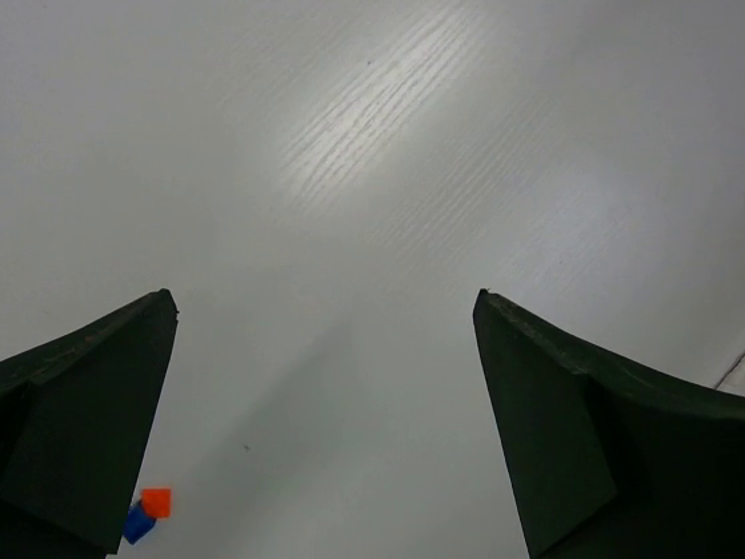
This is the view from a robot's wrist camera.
Question: Is the strip of image to the left of the small orange lego at (156,499) narrower than the strip to its right?
Answer: yes

Question: If the gripper slid straight sideways into the small blue brick at (137,524), which side of the small blue brick at (137,524), as the camera sees it, would take the hit, right or left?
Answer: right

